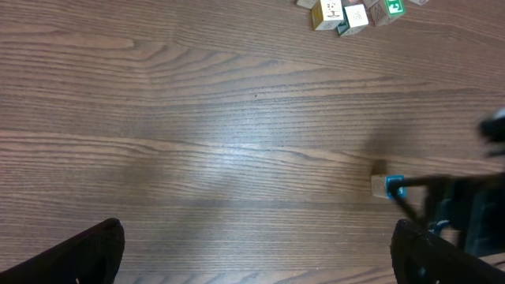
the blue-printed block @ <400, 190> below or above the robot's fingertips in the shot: above
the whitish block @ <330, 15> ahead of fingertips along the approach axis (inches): 12
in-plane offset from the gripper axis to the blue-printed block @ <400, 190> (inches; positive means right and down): 7, 4
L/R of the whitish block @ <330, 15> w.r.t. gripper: right
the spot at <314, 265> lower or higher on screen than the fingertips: lower
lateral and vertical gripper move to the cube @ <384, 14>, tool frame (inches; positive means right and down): 8, -3
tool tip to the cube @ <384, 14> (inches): 16
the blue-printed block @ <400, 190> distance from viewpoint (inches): 12
